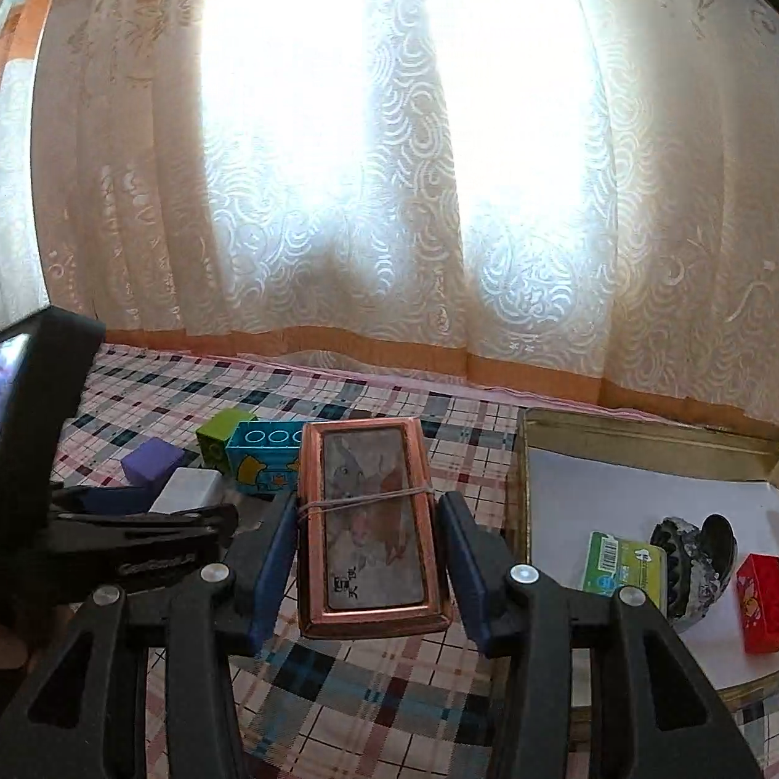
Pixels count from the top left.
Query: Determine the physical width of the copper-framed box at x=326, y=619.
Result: Approx. 0.039 meters.
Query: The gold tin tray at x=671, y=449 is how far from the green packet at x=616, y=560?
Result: Approx. 0.143 meters.
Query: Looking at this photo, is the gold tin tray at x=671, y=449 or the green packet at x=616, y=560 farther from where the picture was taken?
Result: The gold tin tray.
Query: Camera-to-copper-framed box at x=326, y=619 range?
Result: Approx. 0.088 meters.
